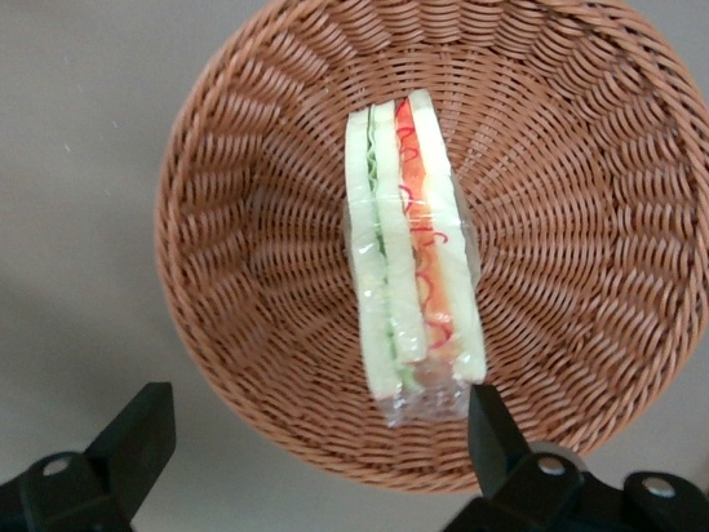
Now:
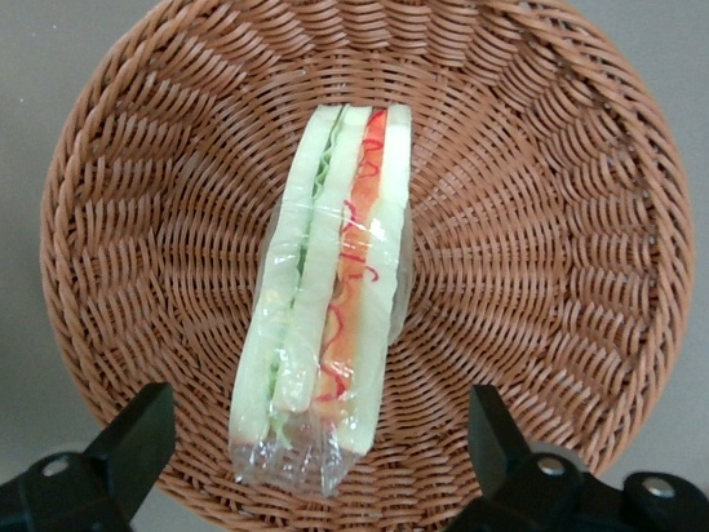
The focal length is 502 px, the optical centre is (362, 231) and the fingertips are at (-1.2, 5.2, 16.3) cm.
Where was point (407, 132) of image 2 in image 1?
[431, 111]
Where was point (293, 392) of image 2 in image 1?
[411, 347]
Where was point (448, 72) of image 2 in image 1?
[449, 48]
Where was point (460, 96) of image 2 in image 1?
[465, 64]
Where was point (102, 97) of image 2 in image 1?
[179, 167]
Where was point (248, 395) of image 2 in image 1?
[377, 360]
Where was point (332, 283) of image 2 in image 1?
[412, 254]
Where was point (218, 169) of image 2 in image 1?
[283, 194]
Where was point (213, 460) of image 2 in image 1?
[355, 435]
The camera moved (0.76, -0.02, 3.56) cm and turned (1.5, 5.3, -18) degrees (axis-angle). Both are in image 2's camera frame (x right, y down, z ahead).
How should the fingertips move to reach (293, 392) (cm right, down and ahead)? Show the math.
Match in image 1: (411, 347)
Lens distortion: small
With the camera's turn undone = (411, 347) rotated by (-1.5, -5.3, 18) degrees = (325, 363)
Disparity in x = 325 - 293 = 32 px
Pixels from centre = 325 - 362 = -37 px
Depth = (focal length * move right - pixels from centre * move ahead) / disparity = (502 * 0.76 - (-37) * 3.56) / 32 = (381.52 - (-131.72)) / 32 = 513.24 / 32 = 16.0 cm
Right of the camera = (x - centre x) * depth / focal length = (293 - 362) * 16.0 / 502 = -2.2 cm
Down from the camera = (y - centre y) * depth / focal length = (392 - 231) * 16.0 / 502 = 5.1 cm
From the fingertips = (right, down, depth) - fingertips = (-2.2, 5.1, 16.0) - (-1.2, 5.2, 16.3) = (-1.0, -0.1, -0.3) cm
Is that point where the fingertips would close? yes
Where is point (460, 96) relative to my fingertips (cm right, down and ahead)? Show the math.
Match in image 1: (465, 64)
Lens distortion: small
With the camera's turn undone = (465, 64) rotated by (-1.5, -5.3, 18) degrees = (461, 113)
Disparity in y = 113 - 96 = 17 px
Pixels from centre = 113 - 231 = -118 px
Depth = (focal length * move down - pixels from centre * move ahead) / disparity = (502 * (-0.02) - (-118) * 3.56) / 17 = (-10.04 - (-420.08)) / 17 = 410.04 / 17 = 24.1 cm
Right of the camera = (x - centre x) * depth / focal length = (460 - 362) * 24.1 / 502 = 4.7 cm
Down from the camera = (y - centre y) * depth / focal length = (96 - 231) * 24.1 / 502 = -6.5 cm
From the fingertips = (right, down, depth) - fingertips = (4.7, -6.5, 24.1) - (-1.2, 5.2, 16.3) = (5.9, -11.7, 7.8) cm
Is that point where the fingertips would close? no
